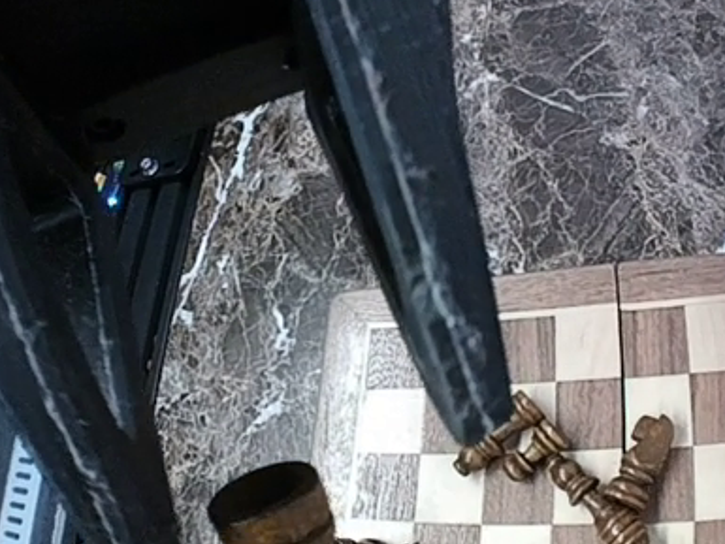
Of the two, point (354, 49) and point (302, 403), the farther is point (302, 403).
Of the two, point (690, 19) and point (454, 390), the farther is point (690, 19).
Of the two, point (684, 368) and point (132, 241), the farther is point (132, 241).
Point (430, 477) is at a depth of 27 cm.
